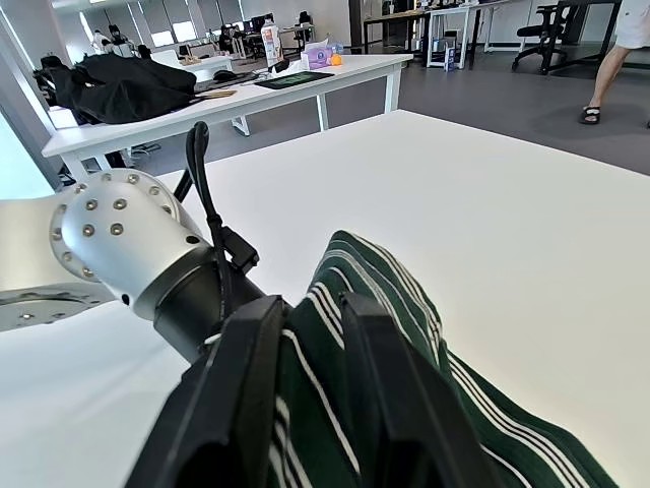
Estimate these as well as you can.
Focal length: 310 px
sensor-to-pixel (507, 443) distance (millimeters): 151
range pixel (507, 443) to pixel (79, 401) (millimeters): 269
pixel (433, 184) depth (from camera) (millimeters): 373
pixel (627, 375) distance from viewpoint (millimeters): 168
measured distance pixel (385, 184) to pixel (627, 375) (millimeters): 293
dist pixel (633, 374) to pixel (433, 184) (millimeters): 261
depth to pixel (633, 374) (millimeters): 168
